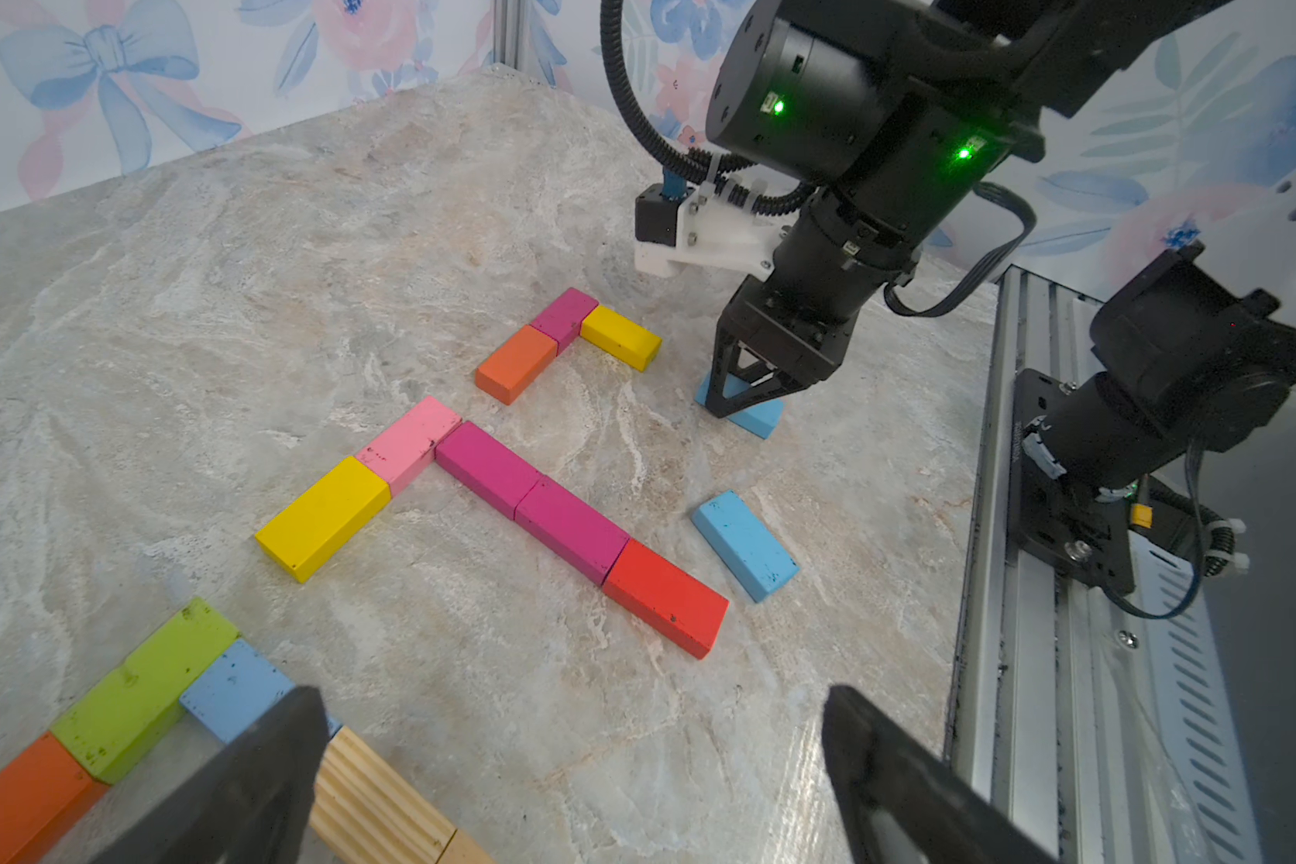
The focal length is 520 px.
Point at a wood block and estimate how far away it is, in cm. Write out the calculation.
Pixel: (129, 710)
Edge pixels: (124, 660), (179, 718)
Size in pixels = sqrt((179 - 124)^2 + (718 - 660)^2) = 80 px
True size: about 3.2 cm
Distance = focal length * true size / size in pixels = 520 * 3.2 / 80 = 20.8 cm
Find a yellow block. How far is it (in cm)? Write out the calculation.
Pixel: (310, 529)
Edge pixels: (303, 493), (347, 540)
Size in pixels = sqrt((347 - 303)^2 + (540 - 493)^2) = 64 px
True size: about 3.3 cm
Distance = focal length * true size / size in pixels = 520 * 3.3 / 64 = 26.8 cm
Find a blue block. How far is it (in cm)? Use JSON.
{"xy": [738, 535], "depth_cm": 30.0}
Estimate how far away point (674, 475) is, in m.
0.337
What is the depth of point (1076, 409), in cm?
35.8
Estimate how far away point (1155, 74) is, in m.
0.461
